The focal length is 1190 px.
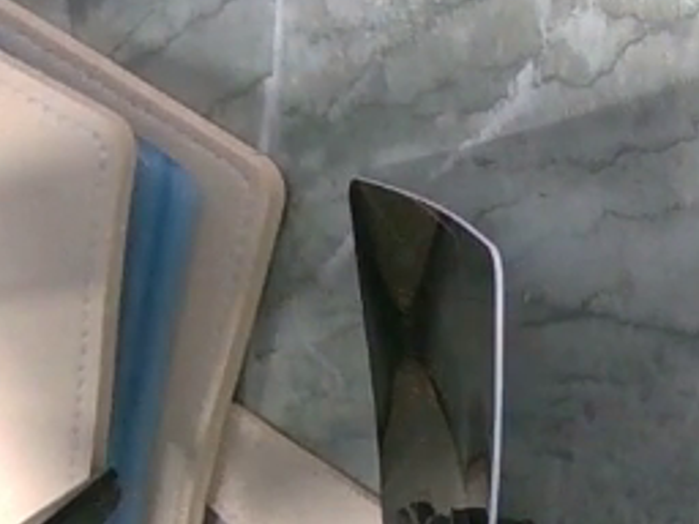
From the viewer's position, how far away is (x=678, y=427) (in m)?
0.143

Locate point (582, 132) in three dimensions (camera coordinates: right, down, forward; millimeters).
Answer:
(28, -15, 141)

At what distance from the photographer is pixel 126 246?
0.589 feet

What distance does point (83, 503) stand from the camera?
172 millimetres

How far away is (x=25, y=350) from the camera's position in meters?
0.191

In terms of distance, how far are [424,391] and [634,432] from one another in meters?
0.029

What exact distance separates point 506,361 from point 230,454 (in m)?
0.057

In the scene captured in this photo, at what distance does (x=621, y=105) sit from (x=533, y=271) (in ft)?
0.082

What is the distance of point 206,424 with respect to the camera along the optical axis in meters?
0.190

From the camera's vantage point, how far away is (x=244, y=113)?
0.174 m

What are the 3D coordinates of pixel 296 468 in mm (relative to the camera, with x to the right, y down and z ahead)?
(-8, 32, 186)

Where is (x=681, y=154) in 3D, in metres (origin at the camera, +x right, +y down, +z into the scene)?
(0.038, -0.012, 0.134)

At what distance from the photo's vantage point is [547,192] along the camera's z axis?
14.7cm

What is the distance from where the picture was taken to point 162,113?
18.1cm

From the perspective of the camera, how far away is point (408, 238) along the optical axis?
15.5 cm
